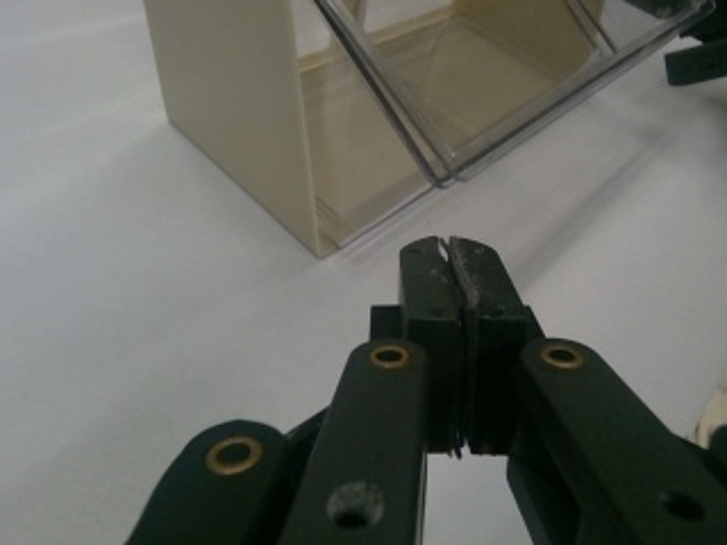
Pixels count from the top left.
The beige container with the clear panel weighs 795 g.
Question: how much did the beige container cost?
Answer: Can't tell its price from the photo.

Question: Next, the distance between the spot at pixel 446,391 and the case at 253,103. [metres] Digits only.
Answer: 0.163

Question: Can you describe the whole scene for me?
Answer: A black two-fingered gripper with brass-colored rings at its joints reaches in from the bottom of the frame, with its fingers closed. Beyond it, a beige box-like container with a clear, tilted front panel sits on a plain white surface. Parts of other dark objects show at the right edge.

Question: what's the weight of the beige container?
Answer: It weighs 795 g.

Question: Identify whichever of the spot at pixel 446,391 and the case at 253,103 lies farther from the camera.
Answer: case at 253,103

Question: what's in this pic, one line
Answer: A closed black robot gripper in front of a beige container with a clear tilted panel, on a white surface.

